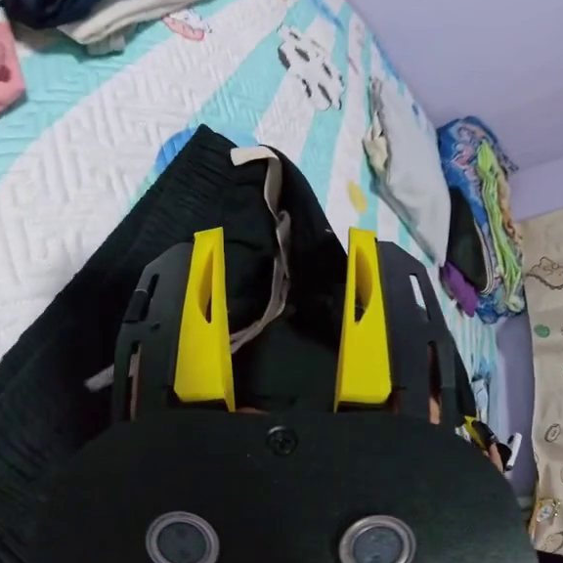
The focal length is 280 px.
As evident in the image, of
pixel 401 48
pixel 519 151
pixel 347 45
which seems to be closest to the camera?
pixel 347 45

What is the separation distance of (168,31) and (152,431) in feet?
1.09

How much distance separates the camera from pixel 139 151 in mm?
176

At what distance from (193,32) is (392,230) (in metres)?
0.48

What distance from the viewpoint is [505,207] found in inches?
43.20

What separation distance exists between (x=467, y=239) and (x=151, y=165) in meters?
0.87

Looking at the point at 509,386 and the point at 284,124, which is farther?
the point at 509,386

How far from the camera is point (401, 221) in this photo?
56.8cm

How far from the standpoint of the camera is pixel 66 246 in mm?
135

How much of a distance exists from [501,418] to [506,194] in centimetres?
123.6

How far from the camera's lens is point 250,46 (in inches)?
11.14

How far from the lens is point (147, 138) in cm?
18.2

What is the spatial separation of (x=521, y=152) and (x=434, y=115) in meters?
0.72

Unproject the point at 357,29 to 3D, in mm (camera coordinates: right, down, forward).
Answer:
(289, -930, 723)

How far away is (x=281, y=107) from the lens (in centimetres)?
31.7

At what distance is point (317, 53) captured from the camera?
41.0 centimetres

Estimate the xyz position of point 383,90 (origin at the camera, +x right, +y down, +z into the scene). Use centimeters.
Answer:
(25.5, -46.0, 53.9)

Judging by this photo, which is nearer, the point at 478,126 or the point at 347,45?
the point at 347,45

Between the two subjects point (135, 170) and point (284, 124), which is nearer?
point (135, 170)

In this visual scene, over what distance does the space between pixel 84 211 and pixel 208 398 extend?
0.485 feet

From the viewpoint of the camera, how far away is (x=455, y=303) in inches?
32.84

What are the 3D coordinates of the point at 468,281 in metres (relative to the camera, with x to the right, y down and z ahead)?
(0.587, 0.021, 0.755)

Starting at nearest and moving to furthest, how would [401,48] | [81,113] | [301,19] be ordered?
[81,113] → [301,19] → [401,48]
